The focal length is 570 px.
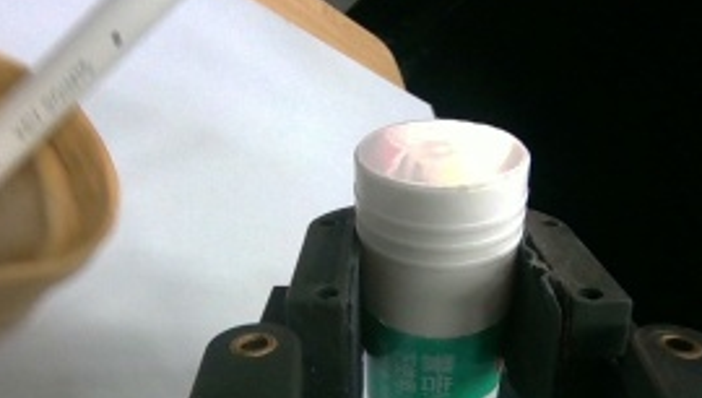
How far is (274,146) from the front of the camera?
1.170 feet

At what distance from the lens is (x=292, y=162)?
36.4 centimetres

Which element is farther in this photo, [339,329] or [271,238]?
[271,238]

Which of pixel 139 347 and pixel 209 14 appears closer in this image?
pixel 139 347

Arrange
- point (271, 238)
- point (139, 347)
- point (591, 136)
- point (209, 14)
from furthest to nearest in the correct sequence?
1. point (591, 136)
2. point (209, 14)
3. point (271, 238)
4. point (139, 347)

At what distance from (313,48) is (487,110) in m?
0.919

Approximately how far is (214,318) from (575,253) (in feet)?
0.683

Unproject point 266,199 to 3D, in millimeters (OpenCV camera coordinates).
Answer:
(-48, 0, 328)

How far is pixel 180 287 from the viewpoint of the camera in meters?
0.253

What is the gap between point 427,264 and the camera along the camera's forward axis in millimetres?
81

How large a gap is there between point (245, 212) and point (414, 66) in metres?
1.218

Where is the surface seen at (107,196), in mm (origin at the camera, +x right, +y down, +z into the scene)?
(-66, 0, 156)

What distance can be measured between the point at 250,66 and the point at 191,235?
152 millimetres

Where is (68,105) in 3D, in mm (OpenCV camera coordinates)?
(-73, -24, 152)

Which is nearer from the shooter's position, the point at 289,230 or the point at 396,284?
the point at 396,284

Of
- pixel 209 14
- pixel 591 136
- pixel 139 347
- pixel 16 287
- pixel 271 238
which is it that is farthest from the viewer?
pixel 591 136

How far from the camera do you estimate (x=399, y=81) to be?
0.604m

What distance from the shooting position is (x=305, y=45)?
45.3 centimetres

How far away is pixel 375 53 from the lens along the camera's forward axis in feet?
1.978

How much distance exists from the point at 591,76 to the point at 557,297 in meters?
1.222

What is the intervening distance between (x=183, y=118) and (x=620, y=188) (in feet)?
3.186

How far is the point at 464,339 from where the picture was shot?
3.22 inches

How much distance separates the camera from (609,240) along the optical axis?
3.454ft
